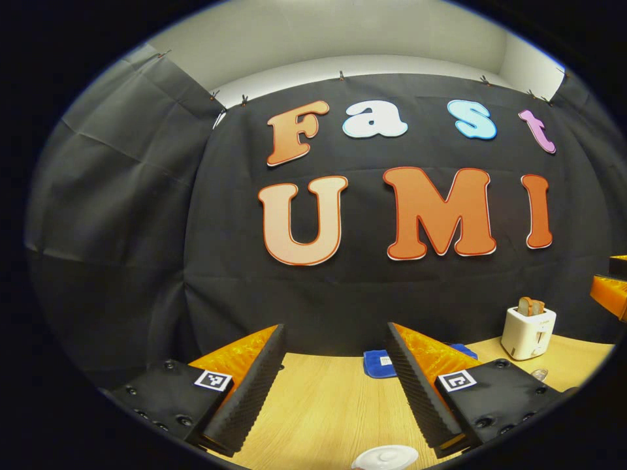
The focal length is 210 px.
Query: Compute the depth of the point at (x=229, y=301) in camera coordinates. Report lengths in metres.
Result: 0.67 metres.
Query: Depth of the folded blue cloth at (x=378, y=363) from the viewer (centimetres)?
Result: 49 centimetres.
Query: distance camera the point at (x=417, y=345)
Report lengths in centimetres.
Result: 10 centimetres.
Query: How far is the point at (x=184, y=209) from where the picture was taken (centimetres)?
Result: 70 centimetres.
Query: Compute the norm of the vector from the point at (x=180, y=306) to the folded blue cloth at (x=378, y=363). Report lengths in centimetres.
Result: 71 centimetres.
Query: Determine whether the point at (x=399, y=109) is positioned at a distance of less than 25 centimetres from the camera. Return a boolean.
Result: False
